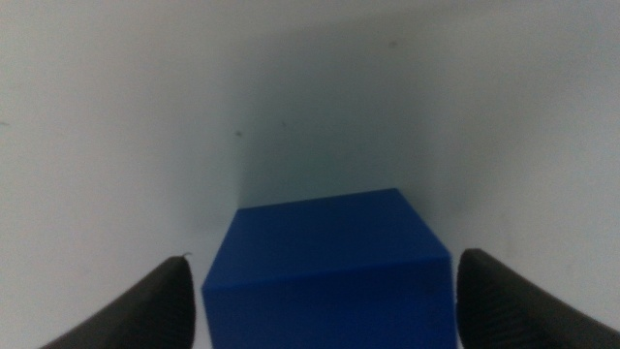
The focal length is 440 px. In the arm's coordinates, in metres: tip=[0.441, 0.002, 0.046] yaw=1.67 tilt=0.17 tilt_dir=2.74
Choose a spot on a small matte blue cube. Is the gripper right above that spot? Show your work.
Small matte blue cube: at (330, 275)
Where the gripper would land: (324, 289)
Error right in the image ≈ 0.000 m
Error up in the image ≈ 0.011 m
Image right, in the arm's axes = (cos(yaw), sin(yaw)) = (cos(1.67), sin(1.67)) = (-0.099, 0.995)
Image up, in the arm's axes = (-sin(yaw), cos(yaw)) = (-0.995, -0.099)
Move = error right · image right + error up · image up = 0.000 · (-0.099, 0.995) + 0.011 · (-0.995, -0.099) = (-0.011, -0.001) m
New position = tip + move = (0.441, 0.002) + (-0.011, -0.001) = (0.430, 0.001) m
Length of the move = √((-0.011)² + (-0.001)²) = 0.011 m
Lined up (within 0.02 m)? 0.011 < 0.02, so yes
